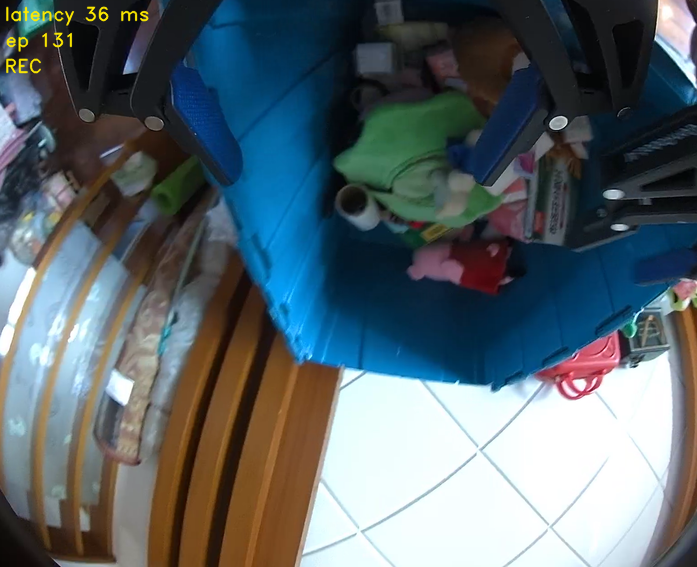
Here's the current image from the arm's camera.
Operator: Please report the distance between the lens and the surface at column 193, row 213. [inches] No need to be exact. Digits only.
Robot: 41
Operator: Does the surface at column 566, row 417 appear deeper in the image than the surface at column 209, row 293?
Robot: no
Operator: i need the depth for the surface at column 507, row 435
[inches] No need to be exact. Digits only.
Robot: 25
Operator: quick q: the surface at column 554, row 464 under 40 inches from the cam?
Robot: yes
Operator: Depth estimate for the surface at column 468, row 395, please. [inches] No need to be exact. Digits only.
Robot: 29
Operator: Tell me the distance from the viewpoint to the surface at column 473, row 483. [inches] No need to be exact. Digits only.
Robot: 23
